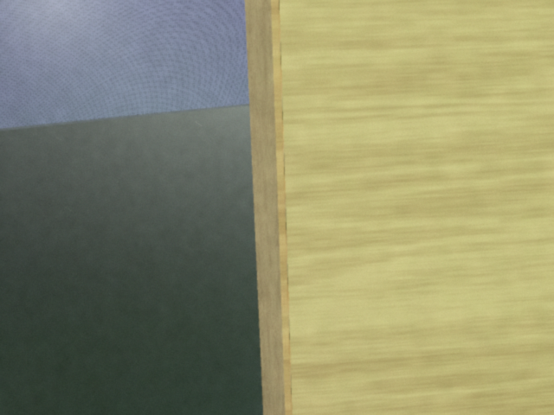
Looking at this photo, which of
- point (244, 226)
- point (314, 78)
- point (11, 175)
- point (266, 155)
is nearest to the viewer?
point (314, 78)

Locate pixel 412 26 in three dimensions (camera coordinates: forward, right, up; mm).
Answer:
(356, 69, 92)

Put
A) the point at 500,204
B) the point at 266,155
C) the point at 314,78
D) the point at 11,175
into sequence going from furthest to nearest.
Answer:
1. the point at 11,175
2. the point at 266,155
3. the point at 500,204
4. the point at 314,78

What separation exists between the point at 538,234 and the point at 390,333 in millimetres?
101

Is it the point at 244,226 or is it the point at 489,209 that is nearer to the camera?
the point at 489,209

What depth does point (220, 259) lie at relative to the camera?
1.099 m

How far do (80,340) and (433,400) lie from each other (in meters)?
0.729

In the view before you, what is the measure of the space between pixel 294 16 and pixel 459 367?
0.225 metres

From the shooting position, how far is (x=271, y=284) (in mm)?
463

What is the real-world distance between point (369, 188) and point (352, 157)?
2.0cm

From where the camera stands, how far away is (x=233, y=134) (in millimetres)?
1054

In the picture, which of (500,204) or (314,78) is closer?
(314,78)

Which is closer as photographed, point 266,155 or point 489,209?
point 489,209

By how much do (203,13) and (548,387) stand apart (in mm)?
3666

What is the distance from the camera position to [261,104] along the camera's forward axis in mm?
448

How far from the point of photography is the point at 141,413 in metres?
1.110

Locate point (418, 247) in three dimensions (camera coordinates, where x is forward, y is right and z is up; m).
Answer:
(0.392, 0.079, -0.022)

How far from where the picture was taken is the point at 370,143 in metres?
0.372

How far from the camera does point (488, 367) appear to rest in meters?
0.419

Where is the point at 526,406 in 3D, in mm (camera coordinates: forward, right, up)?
(430, 153, -122)

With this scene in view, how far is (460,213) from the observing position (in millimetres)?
389

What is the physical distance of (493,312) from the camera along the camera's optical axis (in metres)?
0.409

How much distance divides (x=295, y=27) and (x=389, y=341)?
18.6 centimetres
